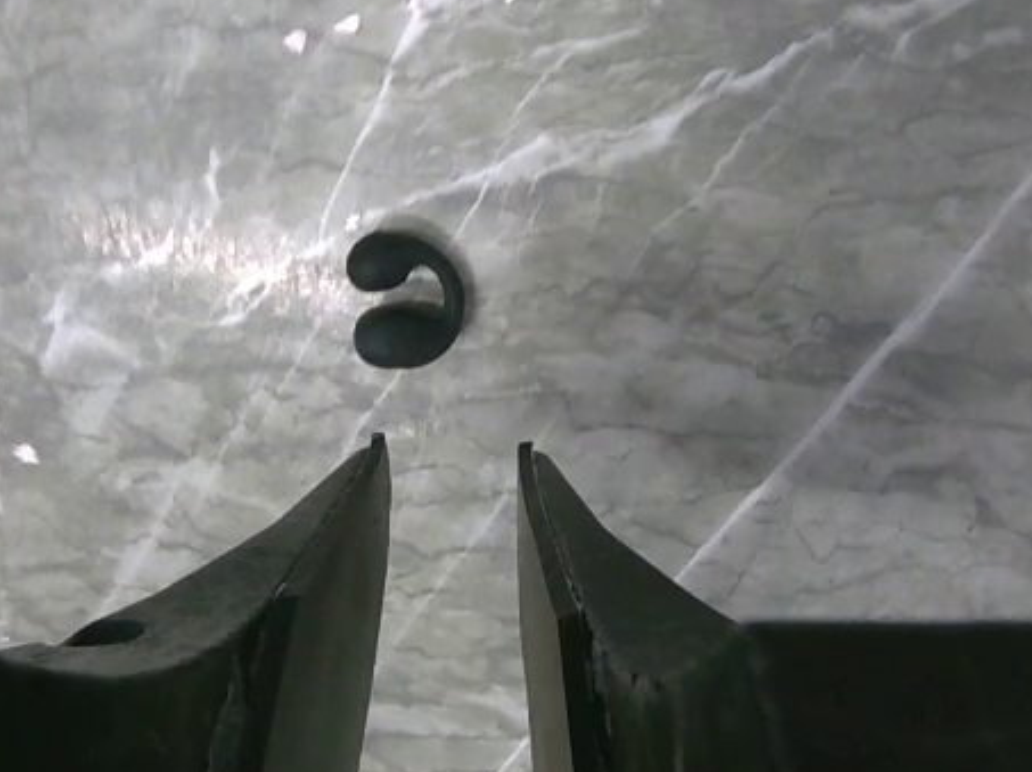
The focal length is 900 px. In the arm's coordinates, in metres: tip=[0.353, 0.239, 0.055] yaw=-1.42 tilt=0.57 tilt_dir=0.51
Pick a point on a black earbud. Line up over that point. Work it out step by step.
Black earbud: at (397, 335)
Going straight down, the gripper lands at: (500, 386)
Error right in the image ≈ -0.019 m
Error up in the image ≈ 0.012 m
Image right, in the arm's axes = (cos(yaw), sin(yaw)) = (cos(-1.42), sin(-1.42)) = (0.150, -0.989)
Image up, in the arm's axes = (-sin(yaw), cos(yaw)) = (0.989, 0.150)
Move = error right × image right + error up × image up = -0.019 × (0.150, -0.989) + 0.012 × (0.989, 0.150) = (0.009, 0.021) m
Target = tip + move = (0.353, 0.239) + (0.009, 0.021) = (0.362, 0.260) m
Distance to move = √(0.009² + 0.021²) = 0.023 m
Already lined up (within 0.02 m)? 0.023 ≥ 0.02, so no
